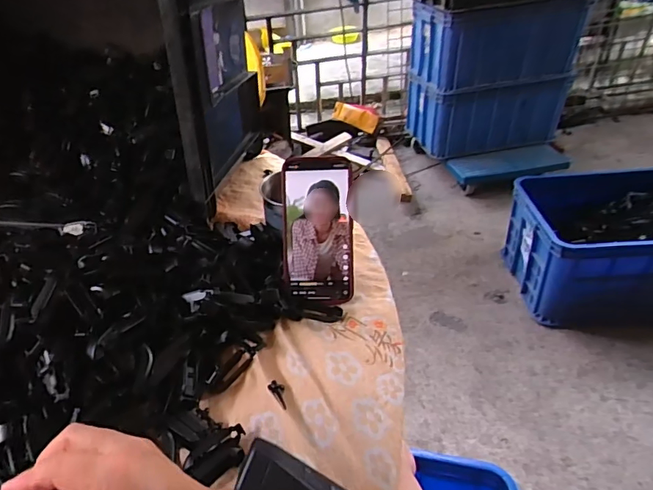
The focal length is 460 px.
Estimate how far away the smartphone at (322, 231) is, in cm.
51.4
